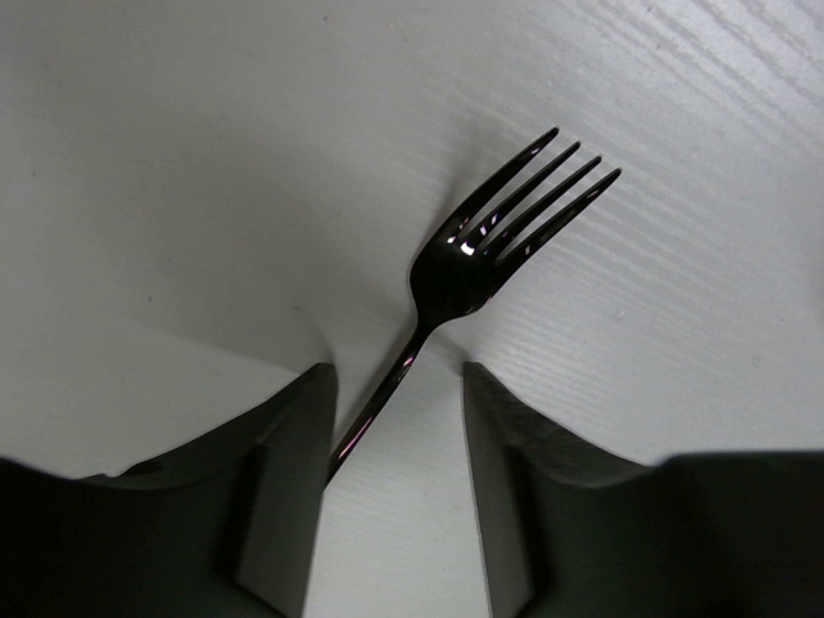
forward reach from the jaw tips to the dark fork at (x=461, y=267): 1.1 cm
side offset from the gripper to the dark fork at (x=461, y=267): Right by 1.8 cm
